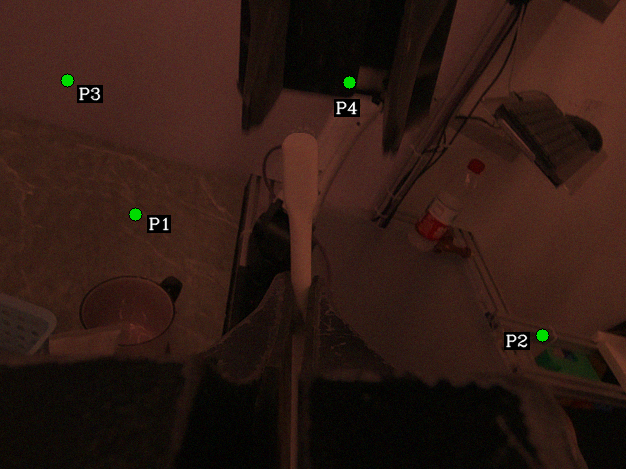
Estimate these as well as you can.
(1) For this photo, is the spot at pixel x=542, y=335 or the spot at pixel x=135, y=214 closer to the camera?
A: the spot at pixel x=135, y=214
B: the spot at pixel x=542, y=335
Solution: A
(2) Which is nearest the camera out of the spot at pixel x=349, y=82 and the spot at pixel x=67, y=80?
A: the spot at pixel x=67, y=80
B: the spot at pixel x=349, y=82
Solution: B
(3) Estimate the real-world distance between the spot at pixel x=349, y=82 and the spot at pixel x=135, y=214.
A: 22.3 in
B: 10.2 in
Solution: A
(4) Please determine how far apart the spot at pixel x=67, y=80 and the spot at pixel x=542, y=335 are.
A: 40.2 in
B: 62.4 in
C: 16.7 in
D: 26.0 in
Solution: A
